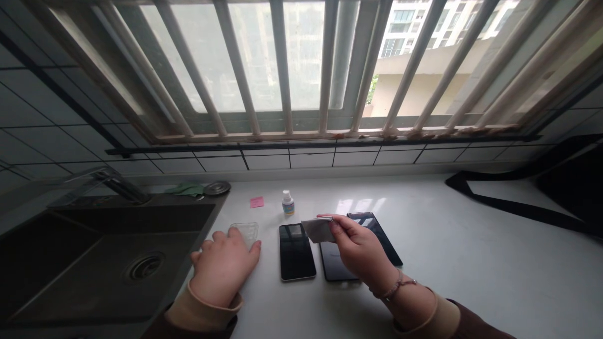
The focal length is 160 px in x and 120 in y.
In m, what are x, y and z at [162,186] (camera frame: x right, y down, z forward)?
(-0.487, 0.078, 0.561)

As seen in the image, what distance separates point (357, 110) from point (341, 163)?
224 millimetres

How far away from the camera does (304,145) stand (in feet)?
1.675

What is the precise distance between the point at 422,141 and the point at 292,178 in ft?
1.506

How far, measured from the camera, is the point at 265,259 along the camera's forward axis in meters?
0.339

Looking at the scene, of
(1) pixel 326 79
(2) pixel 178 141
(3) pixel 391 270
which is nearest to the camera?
(3) pixel 391 270

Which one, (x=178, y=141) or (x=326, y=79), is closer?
(x=326, y=79)

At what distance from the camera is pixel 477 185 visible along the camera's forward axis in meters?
0.500

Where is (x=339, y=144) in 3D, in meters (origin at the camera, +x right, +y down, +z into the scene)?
(0.122, -0.105, 0.513)

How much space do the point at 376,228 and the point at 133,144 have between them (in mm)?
744

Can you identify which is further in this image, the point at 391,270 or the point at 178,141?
the point at 178,141

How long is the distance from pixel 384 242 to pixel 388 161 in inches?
14.14

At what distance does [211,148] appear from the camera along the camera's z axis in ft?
1.634

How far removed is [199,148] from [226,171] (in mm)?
137

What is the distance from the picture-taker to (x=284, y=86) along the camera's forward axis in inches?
15.42

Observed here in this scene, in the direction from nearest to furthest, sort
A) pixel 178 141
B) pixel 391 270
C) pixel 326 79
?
pixel 391 270 → pixel 326 79 → pixel 178 141

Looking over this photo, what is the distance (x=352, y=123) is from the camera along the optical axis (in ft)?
1.600

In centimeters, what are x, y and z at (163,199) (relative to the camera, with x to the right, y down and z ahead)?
(-45.2, 13.3, 52.3)

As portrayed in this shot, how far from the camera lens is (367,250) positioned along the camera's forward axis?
24.7cm

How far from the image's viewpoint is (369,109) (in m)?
2.595

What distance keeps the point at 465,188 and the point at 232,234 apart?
2.341 feet

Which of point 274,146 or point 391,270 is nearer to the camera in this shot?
point 391,270

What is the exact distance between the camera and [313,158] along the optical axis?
55.1 cm
